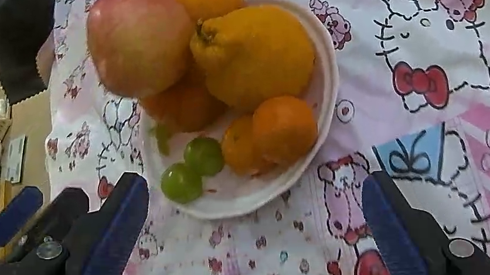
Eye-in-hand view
### To drag a cursor across this photo from the red apple to the orange at x=283, y=120, which way would you move the mouse, right or left?
right

### Drawing a vertical divider line midway between the orange at x=283, y=120 and the red apple, which side of it is the red apple on, left or right?
left

